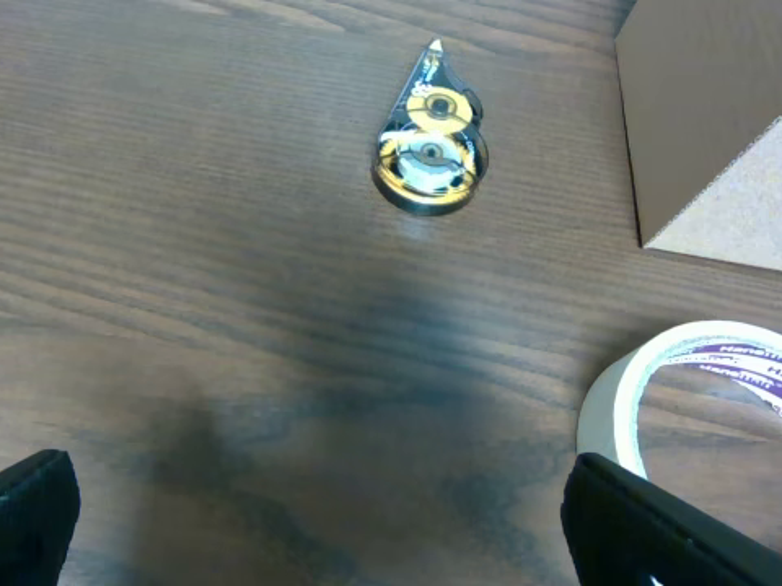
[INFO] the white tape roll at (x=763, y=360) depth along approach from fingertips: 8 centimetres
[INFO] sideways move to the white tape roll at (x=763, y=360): 15 centimetres right
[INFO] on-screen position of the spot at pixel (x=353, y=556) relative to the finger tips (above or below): below
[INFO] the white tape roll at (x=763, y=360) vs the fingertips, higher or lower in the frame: higher
